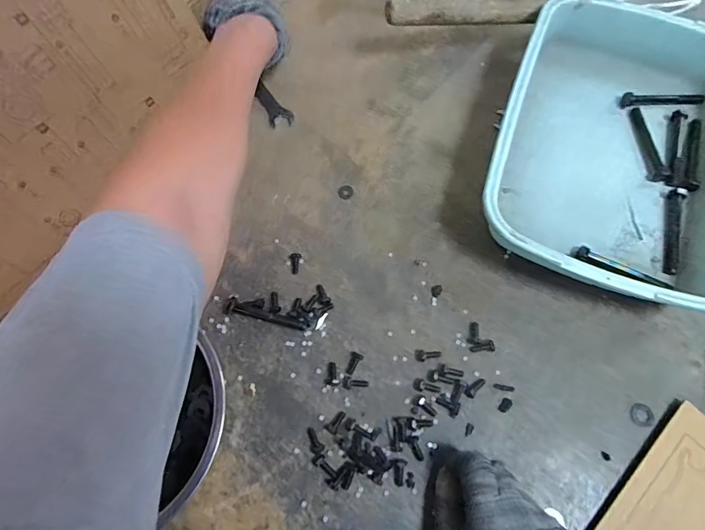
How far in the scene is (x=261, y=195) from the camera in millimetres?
441

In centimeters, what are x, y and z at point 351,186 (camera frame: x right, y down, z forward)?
(-0.1, -8.4, 44.7)

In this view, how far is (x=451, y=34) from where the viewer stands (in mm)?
521

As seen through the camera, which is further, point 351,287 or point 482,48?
point 482,48

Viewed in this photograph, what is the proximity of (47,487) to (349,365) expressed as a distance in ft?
0.840

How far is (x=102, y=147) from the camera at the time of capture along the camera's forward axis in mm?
388

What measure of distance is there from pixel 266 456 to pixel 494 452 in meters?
0.193

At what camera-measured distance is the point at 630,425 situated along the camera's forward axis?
0.368 meters

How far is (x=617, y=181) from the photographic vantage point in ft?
1.468

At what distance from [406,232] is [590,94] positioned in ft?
0.897

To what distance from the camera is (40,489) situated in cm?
15.0

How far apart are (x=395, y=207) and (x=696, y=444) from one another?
33.1 cm

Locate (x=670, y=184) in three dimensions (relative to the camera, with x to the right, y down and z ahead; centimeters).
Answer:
(33.1, -8.4, 43.9)

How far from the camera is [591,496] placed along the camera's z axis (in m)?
0.350

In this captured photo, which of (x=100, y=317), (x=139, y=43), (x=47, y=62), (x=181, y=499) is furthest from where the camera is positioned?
(x=139, y=43)

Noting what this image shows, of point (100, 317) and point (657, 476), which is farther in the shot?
point (657, 476)

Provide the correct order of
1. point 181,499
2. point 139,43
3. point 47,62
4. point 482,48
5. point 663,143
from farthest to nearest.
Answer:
1. point 482,48
2. point 663,143
3. point 139,43
4. point 47,62
5. point 181,499

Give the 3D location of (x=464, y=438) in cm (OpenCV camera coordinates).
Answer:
(9.5, 14.7, 36.4)

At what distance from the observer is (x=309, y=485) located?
0.355 metres

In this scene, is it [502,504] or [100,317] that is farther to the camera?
[502,504]

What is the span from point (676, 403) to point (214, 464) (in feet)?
1.317

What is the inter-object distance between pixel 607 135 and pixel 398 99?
0.234 m

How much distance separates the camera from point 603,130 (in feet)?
1.532
